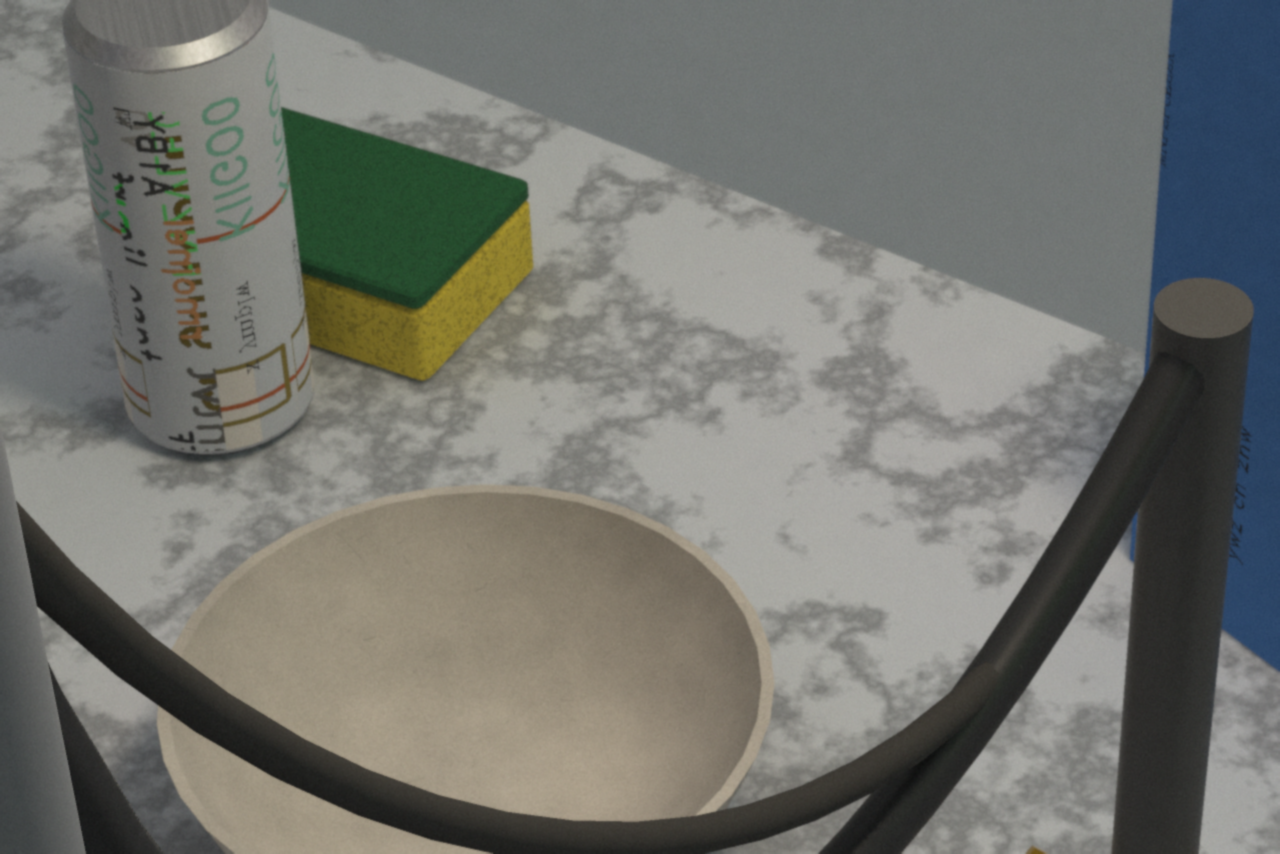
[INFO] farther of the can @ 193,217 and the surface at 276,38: surface at 276,38
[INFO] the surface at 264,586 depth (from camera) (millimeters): 843
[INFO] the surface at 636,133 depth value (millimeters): 2174
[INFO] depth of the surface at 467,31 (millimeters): 2272
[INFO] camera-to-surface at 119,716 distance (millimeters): 867
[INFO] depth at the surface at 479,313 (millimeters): 981
